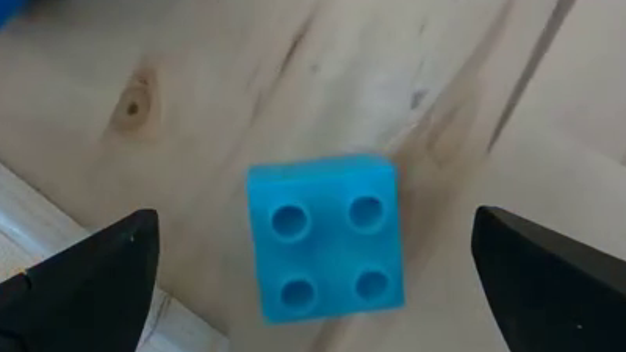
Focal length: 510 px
So how far away from us is the light-blue block in this picture? A rough figure will do. Maybe 0.11 m.
